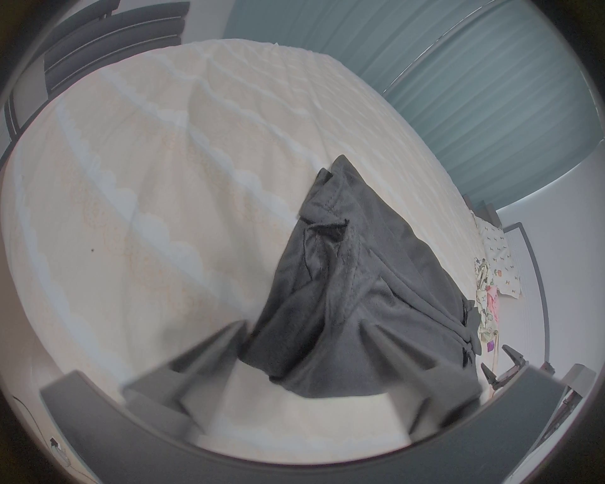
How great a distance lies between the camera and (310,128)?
0.189m

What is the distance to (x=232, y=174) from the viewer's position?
0.115m

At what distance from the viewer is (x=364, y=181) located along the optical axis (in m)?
0.186

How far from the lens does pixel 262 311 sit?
0.307ft

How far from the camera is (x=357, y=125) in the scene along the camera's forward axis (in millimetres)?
275

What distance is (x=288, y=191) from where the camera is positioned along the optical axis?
135mm

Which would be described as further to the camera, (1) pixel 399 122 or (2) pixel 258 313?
(1) pixel 399 122

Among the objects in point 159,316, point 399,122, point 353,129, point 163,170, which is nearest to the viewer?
point 159,316

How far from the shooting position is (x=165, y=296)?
70 mm

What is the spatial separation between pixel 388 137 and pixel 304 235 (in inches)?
16.47

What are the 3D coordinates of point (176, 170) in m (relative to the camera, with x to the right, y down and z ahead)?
(-0.088, -0.051, 0.092)

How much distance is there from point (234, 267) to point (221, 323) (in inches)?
1.30

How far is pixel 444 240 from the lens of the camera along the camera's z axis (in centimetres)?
31.0

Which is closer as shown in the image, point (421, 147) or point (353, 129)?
point (353, 129)

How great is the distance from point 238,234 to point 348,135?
0.805 ft

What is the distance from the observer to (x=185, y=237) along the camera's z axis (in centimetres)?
8.5

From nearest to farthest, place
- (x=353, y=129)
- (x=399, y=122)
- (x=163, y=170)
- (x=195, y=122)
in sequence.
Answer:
(x=163, y=170) → (x=195, y=122) → (x=353, y=129) → (x=399, y=122)

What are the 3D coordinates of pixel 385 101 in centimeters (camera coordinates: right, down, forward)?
(50.5, -85.4, 72.9)

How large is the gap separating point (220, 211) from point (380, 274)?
148mm

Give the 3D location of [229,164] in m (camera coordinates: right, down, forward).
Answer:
(-0.058, -0.062, 0.117)

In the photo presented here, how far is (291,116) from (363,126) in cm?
20.0

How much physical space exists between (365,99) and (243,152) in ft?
1.951

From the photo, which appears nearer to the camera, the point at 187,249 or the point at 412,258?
the point at 187,249
